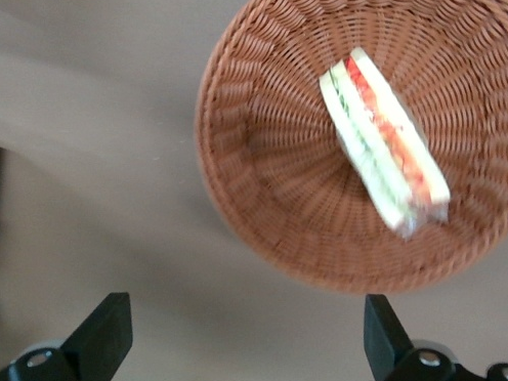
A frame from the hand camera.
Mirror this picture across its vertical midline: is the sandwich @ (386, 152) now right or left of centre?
left

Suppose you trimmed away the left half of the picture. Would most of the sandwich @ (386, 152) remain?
yes

